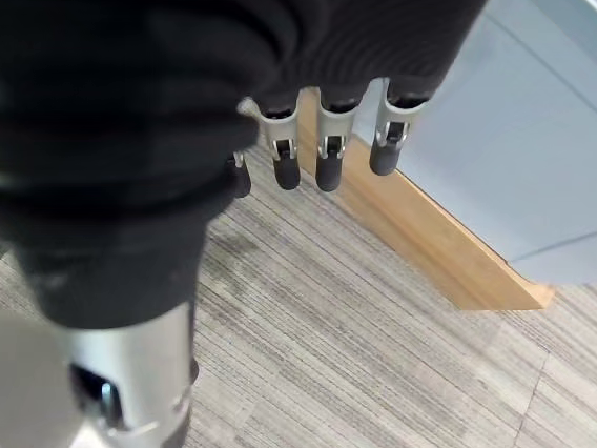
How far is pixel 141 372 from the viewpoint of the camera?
7.5 cm

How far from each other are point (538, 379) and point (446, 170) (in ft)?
1.703

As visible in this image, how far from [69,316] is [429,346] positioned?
66.6 centimetres

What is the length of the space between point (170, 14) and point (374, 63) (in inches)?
1.83

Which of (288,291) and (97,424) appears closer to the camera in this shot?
(97,424)

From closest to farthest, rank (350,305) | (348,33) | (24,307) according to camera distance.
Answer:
(348,33)
(24,307)
(350,305)

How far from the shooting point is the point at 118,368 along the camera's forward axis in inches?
2.82

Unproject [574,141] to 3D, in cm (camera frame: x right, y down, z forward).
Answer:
(23.4, -7.0, 29.5)

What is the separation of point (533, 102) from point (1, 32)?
35.4 centimetres

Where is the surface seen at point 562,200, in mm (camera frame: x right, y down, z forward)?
(261, -23, 341)

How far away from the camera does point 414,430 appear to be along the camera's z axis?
0.566 metres

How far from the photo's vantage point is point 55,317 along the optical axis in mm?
60

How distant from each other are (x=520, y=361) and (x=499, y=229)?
385 mm

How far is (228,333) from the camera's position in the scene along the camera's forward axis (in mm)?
531

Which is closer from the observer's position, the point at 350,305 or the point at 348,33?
the point at 348,33

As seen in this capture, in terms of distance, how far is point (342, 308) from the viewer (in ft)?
1.987

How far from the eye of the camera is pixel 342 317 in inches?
23.67

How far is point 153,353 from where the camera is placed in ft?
0.245

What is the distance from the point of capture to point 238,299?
0.556m

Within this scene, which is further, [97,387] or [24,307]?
[24,307]

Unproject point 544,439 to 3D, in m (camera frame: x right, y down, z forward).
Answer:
(0.456, 0.399, 0.609)

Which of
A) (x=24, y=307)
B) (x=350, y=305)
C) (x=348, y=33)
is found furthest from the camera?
(x=350, y=305)

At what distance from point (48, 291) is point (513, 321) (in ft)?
2.621
